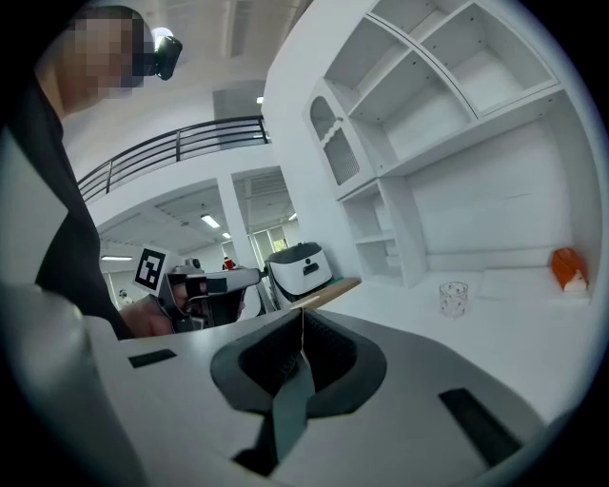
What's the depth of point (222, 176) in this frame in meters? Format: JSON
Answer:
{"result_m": 1.8}
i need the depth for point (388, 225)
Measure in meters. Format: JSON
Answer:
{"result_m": 0.8}
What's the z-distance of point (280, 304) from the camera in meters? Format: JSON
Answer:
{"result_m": 1.3}
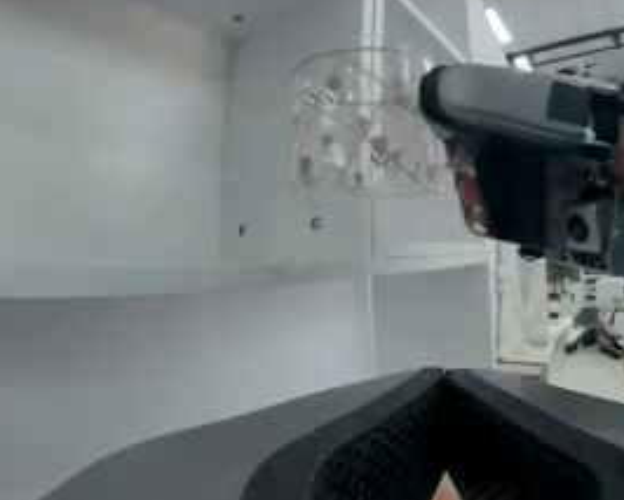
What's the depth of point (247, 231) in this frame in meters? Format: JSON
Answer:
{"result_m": 0.4}
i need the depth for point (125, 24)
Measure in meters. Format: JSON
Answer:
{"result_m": 0.4}
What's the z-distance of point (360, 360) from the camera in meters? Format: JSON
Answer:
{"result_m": 0.7}
